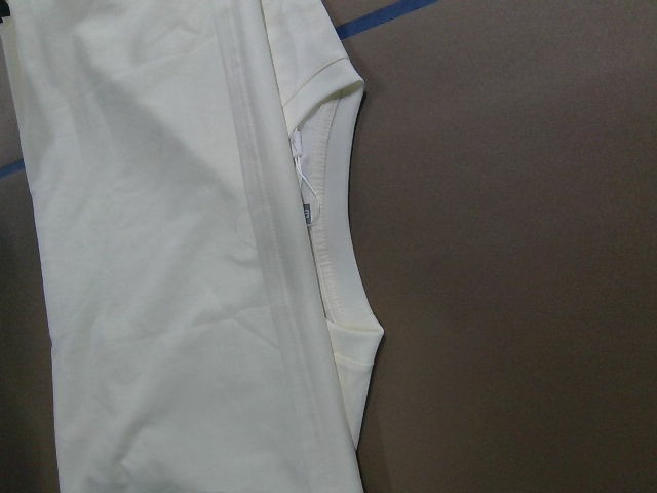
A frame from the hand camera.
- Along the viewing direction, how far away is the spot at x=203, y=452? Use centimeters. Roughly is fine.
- Roughly 36cm
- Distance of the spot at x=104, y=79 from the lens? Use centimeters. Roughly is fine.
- Roughly 41cm
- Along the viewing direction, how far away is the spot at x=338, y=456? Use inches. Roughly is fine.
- Roughly 12in
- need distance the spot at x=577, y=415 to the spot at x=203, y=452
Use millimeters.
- Roughly 259mm
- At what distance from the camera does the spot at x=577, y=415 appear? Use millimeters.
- Roughly 262mm
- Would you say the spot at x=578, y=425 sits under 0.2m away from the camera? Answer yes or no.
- No
